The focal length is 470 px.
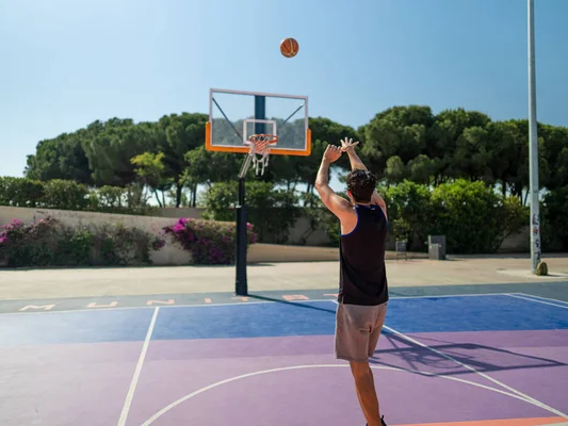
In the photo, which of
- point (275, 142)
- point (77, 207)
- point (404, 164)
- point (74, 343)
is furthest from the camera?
point (404, 164)

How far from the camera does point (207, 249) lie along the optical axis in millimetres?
21083

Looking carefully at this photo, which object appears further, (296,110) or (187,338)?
(296,110)

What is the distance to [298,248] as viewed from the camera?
23996 mm

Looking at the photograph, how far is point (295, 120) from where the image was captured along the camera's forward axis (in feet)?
37.9

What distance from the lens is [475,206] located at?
1030 inches

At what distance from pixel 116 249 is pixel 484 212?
64.8ft

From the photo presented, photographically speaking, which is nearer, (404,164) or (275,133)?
(275,133)

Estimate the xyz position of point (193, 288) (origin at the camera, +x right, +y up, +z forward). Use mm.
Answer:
(-2401, -1991, 12342)

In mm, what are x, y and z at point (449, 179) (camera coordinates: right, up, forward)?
(11175, 2273, 31405)

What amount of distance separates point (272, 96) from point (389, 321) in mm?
6215

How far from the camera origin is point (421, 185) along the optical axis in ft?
87.6

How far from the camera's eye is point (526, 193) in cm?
3337

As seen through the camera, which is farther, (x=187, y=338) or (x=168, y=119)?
(x=168, y=119)

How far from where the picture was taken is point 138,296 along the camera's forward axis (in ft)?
35.8

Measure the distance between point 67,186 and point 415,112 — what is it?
24109 millimetres

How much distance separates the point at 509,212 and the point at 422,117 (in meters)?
10.5

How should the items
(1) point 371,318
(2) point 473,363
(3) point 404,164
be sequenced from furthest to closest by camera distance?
1. (3) point 404,164
2. (2) point 473,363
3. (1) point 371,318

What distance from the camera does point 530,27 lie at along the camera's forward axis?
15.1 metres

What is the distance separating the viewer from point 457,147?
106ft

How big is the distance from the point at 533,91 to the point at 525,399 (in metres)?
13.5

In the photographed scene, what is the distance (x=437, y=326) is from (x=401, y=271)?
33.1 feet

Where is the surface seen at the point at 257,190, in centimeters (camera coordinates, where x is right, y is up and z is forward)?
(-159, 137, 2770)
